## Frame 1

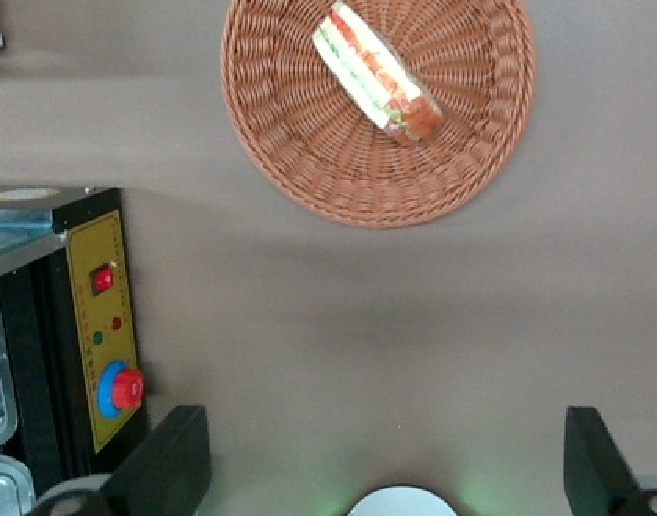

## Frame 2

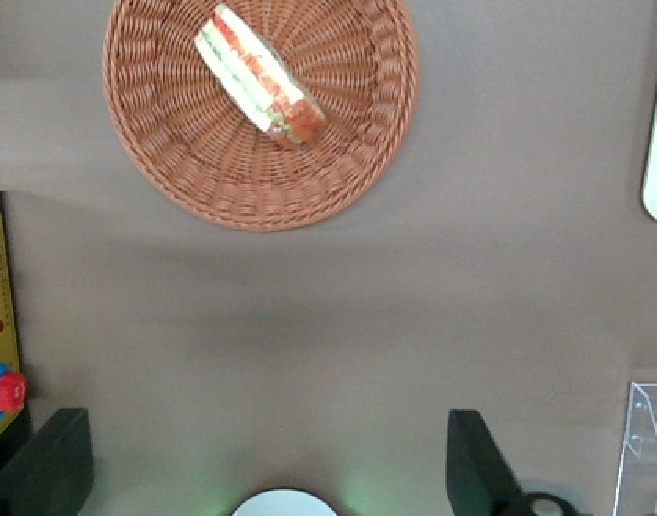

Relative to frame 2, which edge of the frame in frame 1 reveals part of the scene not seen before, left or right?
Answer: left
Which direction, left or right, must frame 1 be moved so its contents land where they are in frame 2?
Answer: left
